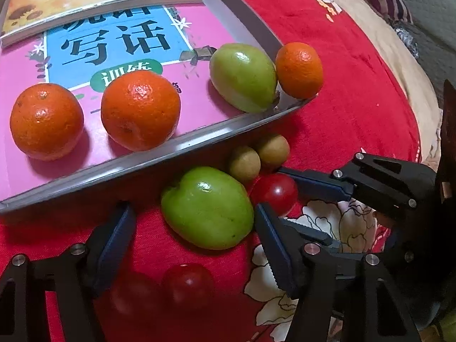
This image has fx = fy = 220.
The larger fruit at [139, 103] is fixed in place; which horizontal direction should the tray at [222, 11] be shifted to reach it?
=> left
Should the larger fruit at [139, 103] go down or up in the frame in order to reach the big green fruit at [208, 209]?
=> down
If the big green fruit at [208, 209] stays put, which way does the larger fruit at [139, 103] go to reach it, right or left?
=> right
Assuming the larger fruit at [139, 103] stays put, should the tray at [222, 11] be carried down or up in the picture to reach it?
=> down
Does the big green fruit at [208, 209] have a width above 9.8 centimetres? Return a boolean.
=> false
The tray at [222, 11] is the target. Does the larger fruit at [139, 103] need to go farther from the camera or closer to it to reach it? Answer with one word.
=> farther
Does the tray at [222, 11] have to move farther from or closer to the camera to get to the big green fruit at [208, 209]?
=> closer
